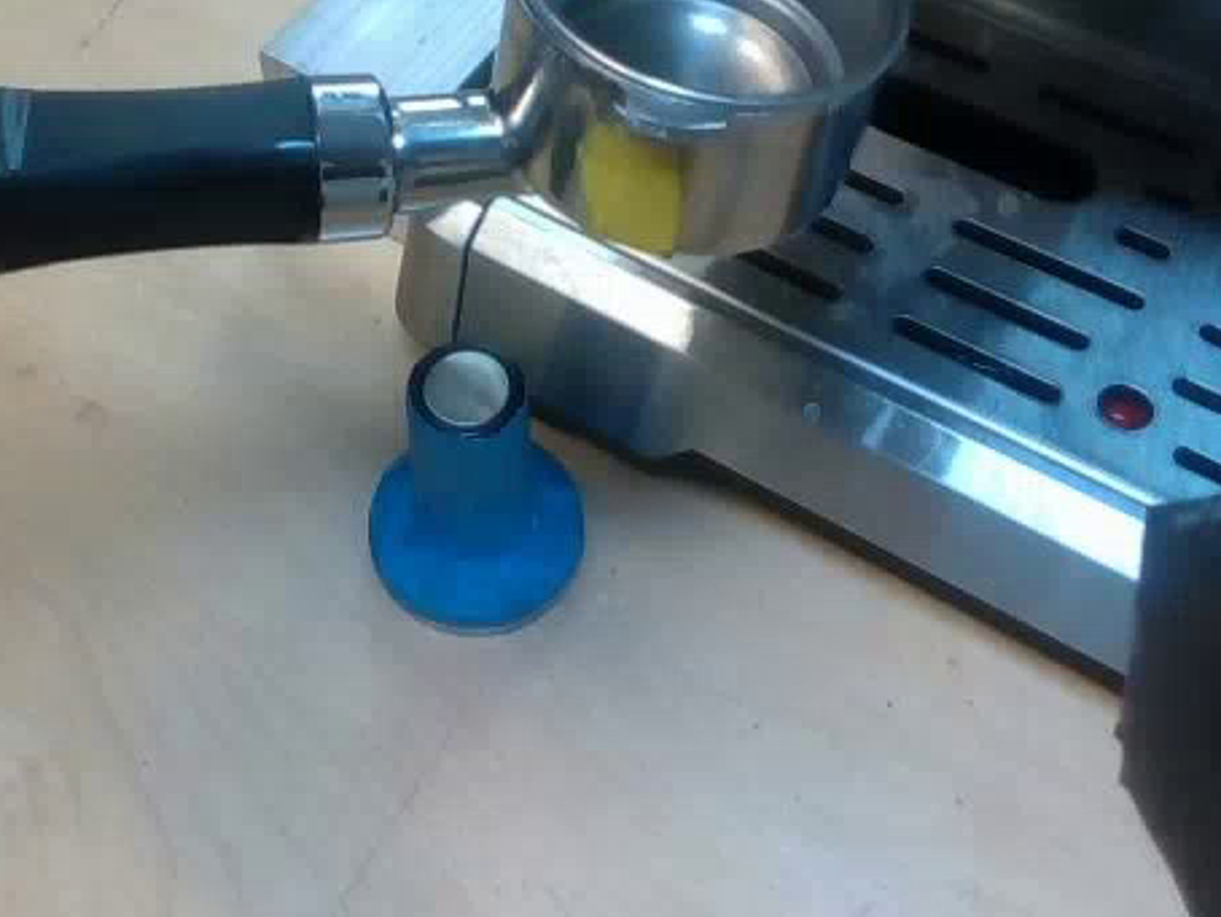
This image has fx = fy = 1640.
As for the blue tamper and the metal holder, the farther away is the blue tamper.
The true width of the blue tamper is 48mm.
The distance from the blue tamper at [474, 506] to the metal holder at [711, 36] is 125mm.
